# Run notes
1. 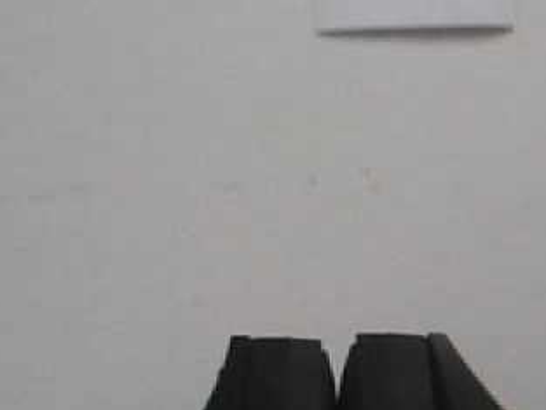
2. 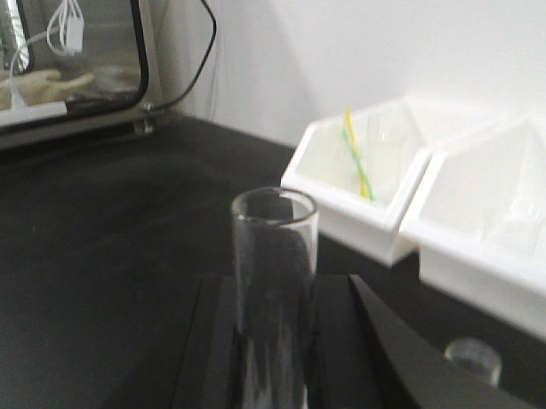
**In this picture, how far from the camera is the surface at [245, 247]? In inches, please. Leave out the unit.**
3.9

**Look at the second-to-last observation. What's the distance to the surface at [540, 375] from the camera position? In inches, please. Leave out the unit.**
32.4

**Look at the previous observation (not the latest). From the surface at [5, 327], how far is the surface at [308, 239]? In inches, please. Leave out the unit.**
12.4

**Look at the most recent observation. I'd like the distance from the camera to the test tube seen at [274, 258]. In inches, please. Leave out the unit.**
3.8

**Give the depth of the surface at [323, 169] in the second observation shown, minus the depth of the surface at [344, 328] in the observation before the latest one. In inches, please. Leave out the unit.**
-13.2

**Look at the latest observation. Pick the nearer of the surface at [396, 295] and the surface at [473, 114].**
surface at [396, 295]

